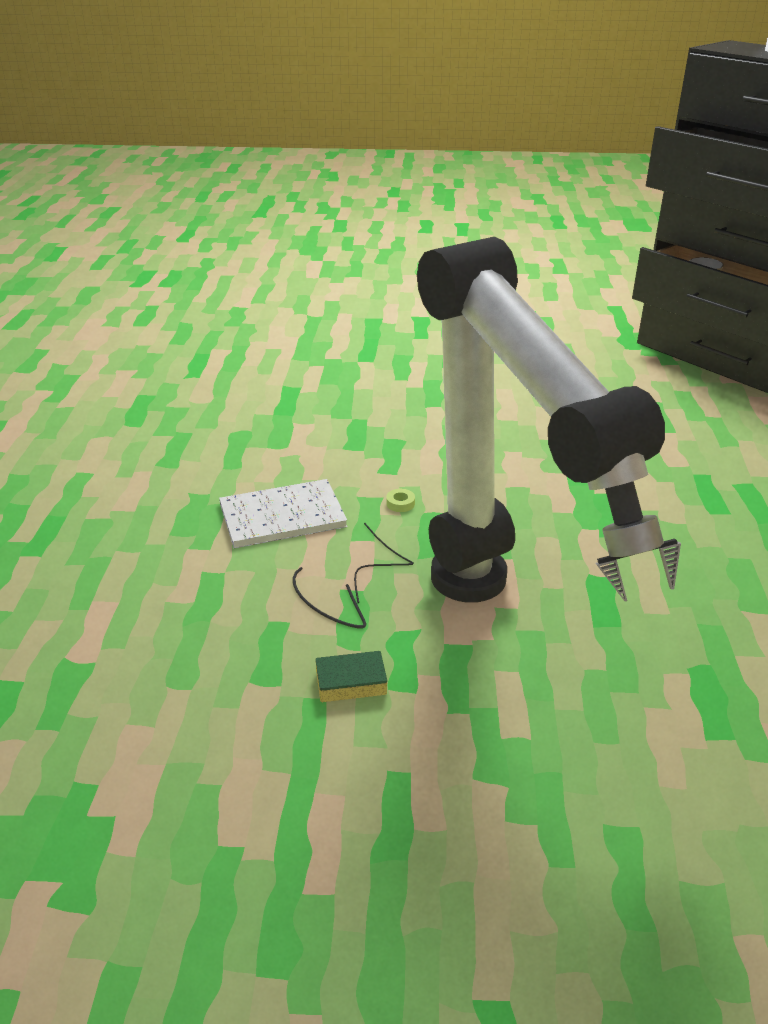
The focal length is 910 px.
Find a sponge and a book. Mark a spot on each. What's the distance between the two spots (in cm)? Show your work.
Sponge: at (351, 676), depth ~ 147.5 cm
Book: at (282, 513), depth ~ 187.4 cm
Gap in the image plane ~ 30.8 cm
Depth gap = 187.4 - 147.5 = 39.9 cm
Total distance = sqrt(gap in the image plane**2 + depth gap**2) = sqrt(30.8**2 + 39.9**2) = 50.4 cm
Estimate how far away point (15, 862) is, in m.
1.235
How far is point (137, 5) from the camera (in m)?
4.073
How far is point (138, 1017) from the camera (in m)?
1.069
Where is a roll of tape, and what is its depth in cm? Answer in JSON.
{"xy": [400, 496], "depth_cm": 194.2}
